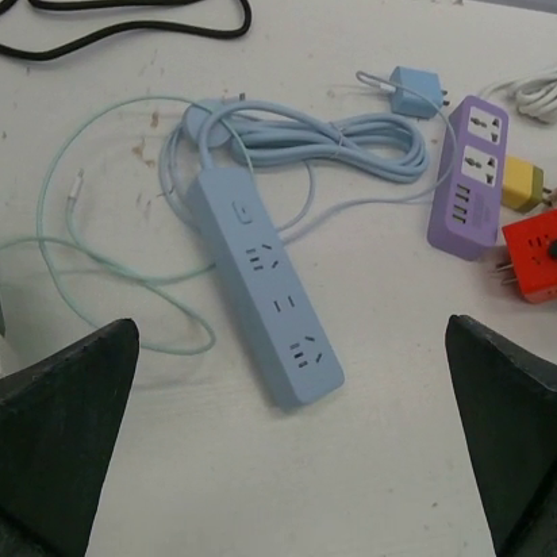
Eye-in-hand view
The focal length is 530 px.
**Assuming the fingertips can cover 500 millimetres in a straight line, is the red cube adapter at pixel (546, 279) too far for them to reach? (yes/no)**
no

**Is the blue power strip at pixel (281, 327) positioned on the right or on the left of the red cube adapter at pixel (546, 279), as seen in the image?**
left

